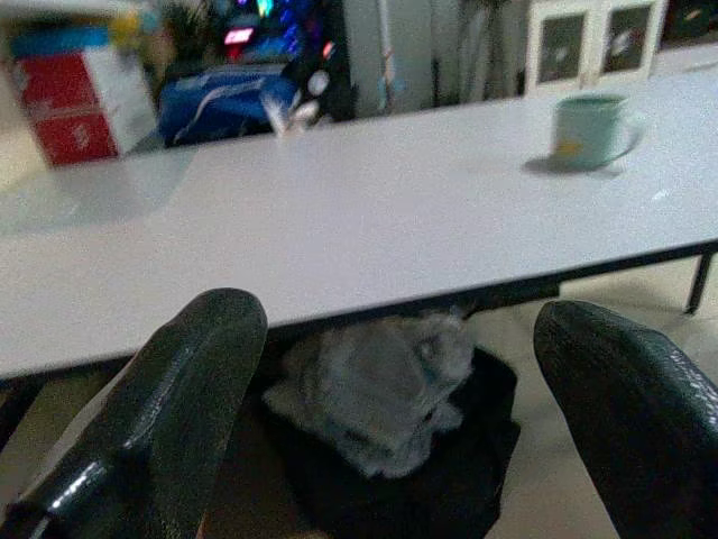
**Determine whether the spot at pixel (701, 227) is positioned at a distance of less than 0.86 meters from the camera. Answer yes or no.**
yes

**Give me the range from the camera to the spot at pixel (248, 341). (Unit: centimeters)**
9.3 centimeters

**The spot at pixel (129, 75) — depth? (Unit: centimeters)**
99.1 centimeters

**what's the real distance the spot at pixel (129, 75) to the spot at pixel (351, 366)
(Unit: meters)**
0.788 meters

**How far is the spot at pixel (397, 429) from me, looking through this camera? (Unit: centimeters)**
80.4 centimeters

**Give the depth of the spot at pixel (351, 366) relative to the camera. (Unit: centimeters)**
86.8 centimeters

